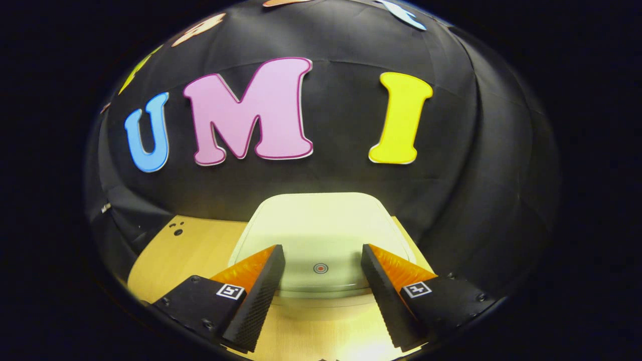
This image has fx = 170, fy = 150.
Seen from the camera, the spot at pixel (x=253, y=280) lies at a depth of 8.4 cm.
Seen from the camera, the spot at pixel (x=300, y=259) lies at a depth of 15.0 cm.
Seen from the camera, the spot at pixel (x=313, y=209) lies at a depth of 24.1 cm.
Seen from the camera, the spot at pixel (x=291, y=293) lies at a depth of 11.9 cm.
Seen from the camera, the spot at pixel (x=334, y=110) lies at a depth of 33.8 cm.
